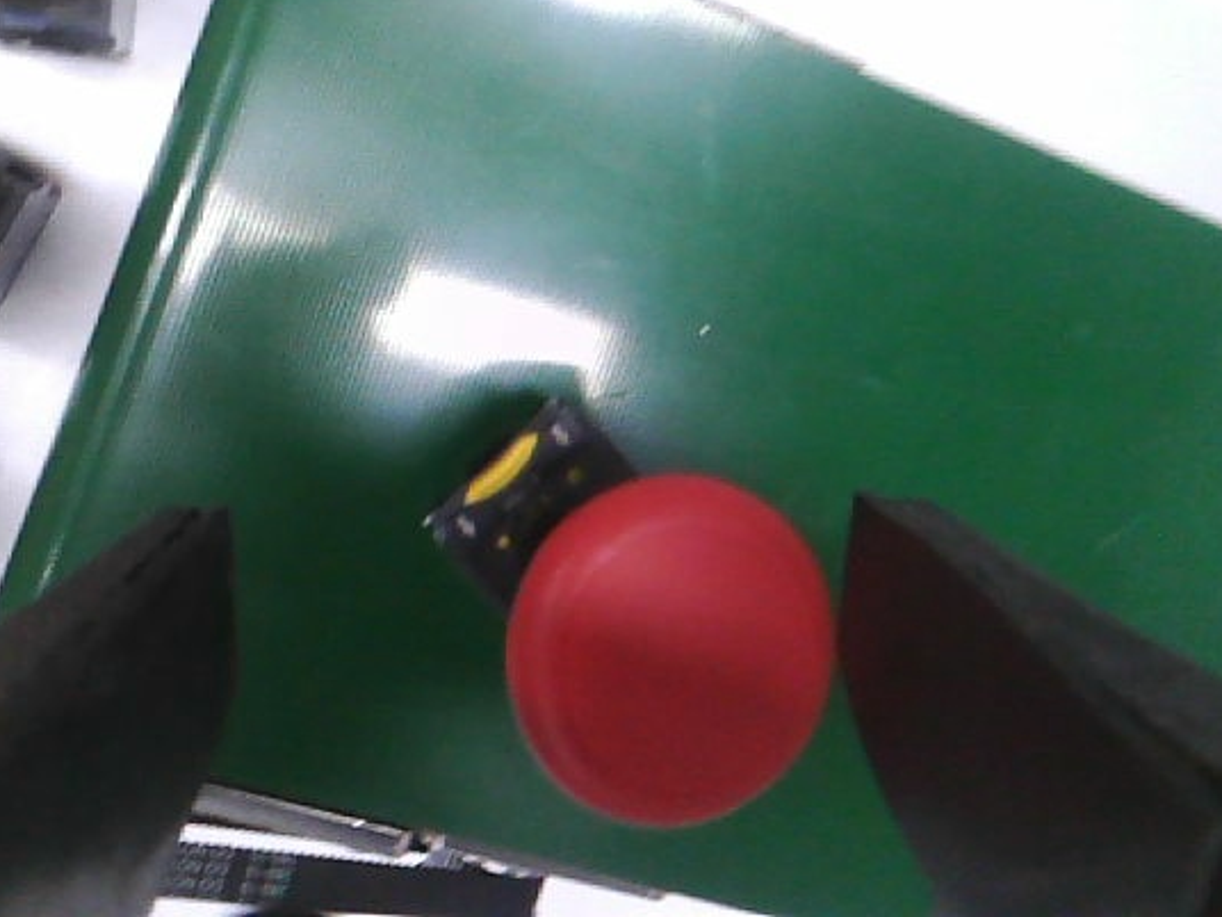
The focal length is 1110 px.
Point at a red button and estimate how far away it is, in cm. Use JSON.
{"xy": [671, 653], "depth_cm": 13.4}
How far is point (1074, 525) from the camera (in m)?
0.219
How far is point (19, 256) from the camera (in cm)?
23.2
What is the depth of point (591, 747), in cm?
13.2
